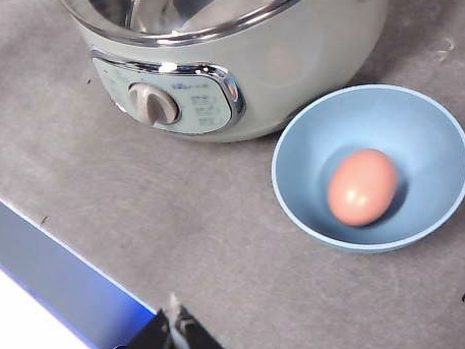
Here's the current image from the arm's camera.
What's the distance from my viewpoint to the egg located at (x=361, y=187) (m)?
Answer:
0.315 meters
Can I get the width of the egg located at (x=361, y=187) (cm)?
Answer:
4.2 centimeters
